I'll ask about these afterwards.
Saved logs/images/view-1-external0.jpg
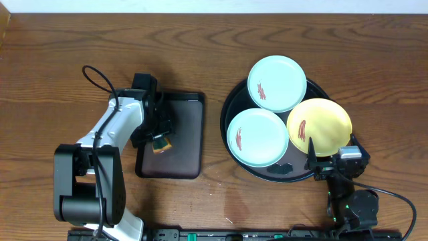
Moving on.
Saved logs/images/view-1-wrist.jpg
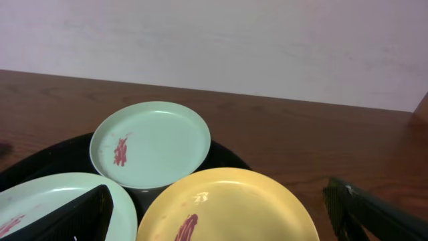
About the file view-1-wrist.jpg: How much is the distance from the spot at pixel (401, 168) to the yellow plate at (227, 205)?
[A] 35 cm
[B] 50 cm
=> [A]
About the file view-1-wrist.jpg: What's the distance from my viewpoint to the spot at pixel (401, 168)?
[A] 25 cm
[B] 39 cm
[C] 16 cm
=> [B]
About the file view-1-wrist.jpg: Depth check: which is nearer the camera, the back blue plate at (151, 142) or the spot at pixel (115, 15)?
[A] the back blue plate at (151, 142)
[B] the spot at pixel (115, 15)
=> [A]
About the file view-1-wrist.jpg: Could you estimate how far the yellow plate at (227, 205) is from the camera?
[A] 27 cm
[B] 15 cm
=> [A]
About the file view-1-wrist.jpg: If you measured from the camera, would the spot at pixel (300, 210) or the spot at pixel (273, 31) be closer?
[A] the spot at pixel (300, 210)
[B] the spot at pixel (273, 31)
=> [A]
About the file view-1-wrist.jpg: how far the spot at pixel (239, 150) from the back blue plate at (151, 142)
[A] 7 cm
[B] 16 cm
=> [B]
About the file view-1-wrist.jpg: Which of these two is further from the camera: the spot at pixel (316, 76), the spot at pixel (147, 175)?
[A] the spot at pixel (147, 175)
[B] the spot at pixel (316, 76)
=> [B]
